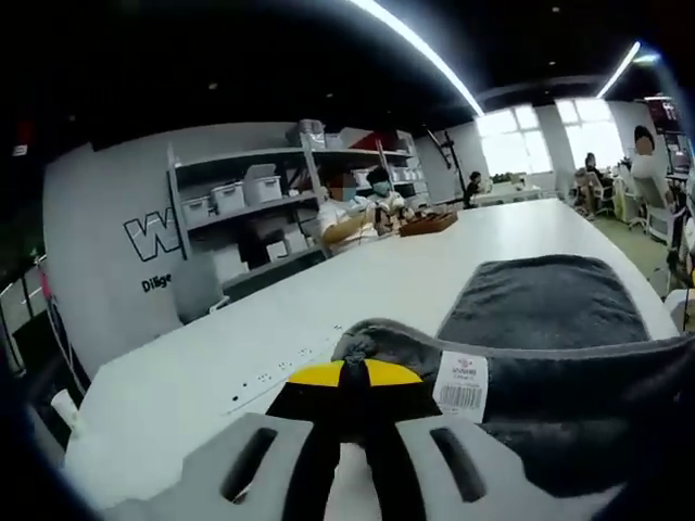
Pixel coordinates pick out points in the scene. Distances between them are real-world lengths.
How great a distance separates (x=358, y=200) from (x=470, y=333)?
1.498 meters

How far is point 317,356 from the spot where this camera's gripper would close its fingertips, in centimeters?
24.0

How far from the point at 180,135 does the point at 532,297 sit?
3.138 metres

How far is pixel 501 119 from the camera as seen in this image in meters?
3.908

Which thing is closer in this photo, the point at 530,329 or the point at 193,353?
the point at 530,329

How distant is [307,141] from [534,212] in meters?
2.320

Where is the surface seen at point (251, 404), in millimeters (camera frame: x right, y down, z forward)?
(-135, 193, 243)

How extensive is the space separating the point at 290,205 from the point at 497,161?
4.862 m

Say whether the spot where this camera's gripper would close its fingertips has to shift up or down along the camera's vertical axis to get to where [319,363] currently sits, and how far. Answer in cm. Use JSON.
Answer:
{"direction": "down", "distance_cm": 10.3}

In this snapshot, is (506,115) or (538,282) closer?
(538,282)

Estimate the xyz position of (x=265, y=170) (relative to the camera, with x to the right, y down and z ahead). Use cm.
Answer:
(-84.6, -87.8, 202.6)

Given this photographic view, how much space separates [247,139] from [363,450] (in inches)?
126.07

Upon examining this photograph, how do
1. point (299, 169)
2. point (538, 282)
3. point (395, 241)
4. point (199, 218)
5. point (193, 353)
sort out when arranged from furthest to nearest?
point (299, 169) → point (199, 218) → point (395, 241) → point (193, 353) → point (538, 282)

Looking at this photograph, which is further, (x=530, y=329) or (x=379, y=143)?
(x=379, y=143)

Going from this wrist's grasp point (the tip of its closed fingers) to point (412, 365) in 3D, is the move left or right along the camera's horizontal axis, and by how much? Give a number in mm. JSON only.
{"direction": "right", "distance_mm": 37}

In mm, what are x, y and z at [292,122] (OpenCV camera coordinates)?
(-903, -2115, 2979)

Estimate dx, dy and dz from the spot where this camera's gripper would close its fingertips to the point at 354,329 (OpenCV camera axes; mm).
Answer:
(4, -7, 17)

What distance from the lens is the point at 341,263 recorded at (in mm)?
985

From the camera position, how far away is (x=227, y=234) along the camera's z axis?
2273 mm

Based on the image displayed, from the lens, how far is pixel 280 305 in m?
0.628

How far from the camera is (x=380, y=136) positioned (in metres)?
4.367

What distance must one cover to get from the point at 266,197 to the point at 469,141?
203.98 inches

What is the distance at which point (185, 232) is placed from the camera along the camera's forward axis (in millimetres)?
1452

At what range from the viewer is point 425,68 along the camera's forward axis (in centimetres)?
242.2

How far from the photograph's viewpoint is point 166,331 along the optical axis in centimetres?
167.3

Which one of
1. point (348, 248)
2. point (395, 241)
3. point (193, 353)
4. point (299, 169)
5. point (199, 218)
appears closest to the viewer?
point (193, 353)

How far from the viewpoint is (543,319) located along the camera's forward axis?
0.223 m
